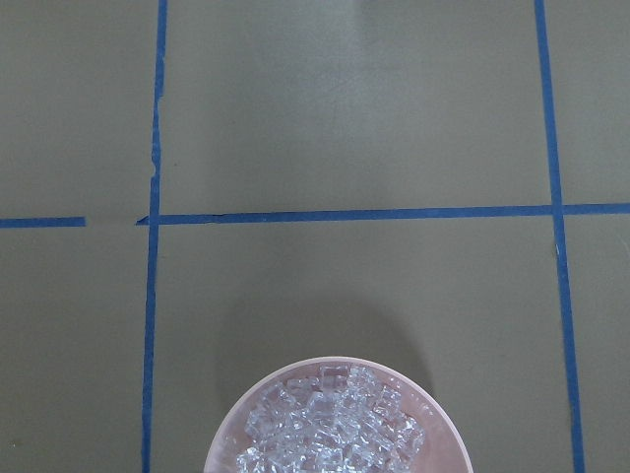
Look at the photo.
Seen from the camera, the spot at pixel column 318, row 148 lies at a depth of 47cm.
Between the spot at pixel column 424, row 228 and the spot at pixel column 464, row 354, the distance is 13cm.
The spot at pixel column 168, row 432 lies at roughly 44cm from the camera.
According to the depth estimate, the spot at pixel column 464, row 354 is 44cm from the camera.
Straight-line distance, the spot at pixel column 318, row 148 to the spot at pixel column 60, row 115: 28cm.
